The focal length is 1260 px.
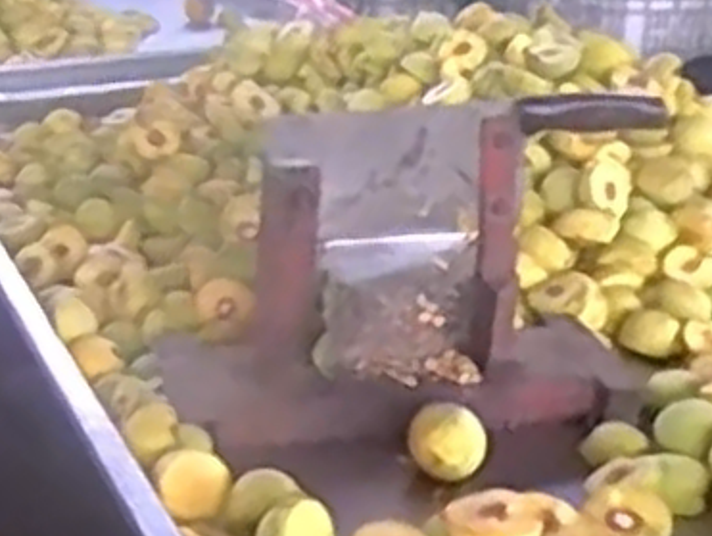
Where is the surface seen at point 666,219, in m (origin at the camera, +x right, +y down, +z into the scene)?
(0.335, -0.054, 1.397)

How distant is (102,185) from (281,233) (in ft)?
1.62

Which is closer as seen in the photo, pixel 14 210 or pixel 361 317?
pixel 361 317

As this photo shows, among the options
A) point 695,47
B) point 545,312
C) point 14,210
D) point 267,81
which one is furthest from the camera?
point 695,47

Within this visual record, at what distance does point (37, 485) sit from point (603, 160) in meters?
0.77

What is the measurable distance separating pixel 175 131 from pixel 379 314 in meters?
0.57

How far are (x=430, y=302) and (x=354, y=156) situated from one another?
0.15m

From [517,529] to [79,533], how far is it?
70.9cm

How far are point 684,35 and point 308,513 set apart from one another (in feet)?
5.37

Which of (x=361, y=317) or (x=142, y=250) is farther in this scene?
(x=142, y=250)

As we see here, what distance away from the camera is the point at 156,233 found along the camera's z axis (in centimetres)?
141.1

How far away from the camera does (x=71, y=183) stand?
4.821ft

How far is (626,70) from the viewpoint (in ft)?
5.05

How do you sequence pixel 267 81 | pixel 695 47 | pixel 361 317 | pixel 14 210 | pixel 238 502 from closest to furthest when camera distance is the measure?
pixel 238 502 → pixel 361 317 → pixel 14 210 → pixel 267 81 → pixel 695 47

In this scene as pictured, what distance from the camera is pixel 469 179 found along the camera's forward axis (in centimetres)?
108.4

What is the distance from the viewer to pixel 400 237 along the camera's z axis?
1.08 meters

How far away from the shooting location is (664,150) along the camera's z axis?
1534mm

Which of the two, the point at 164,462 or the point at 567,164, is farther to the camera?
the point at 567,164

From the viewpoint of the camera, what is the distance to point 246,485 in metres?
0.93

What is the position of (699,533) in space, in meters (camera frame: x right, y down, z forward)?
(0.268, 0.205, 1.040)

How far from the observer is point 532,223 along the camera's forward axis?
1343mm

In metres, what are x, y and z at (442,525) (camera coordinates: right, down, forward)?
(0.060, 0.180, 0.924)

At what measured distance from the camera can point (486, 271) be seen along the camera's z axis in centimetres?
111.3
